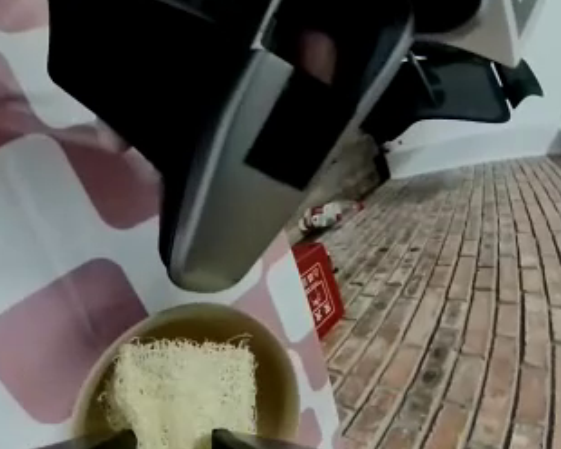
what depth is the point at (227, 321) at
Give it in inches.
5.0 in
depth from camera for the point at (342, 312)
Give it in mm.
712 mm
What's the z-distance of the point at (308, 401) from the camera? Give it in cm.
23.5 cm
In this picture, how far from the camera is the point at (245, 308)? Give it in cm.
19.0 cm
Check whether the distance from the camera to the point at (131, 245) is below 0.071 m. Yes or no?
no
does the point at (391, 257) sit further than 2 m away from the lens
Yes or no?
no
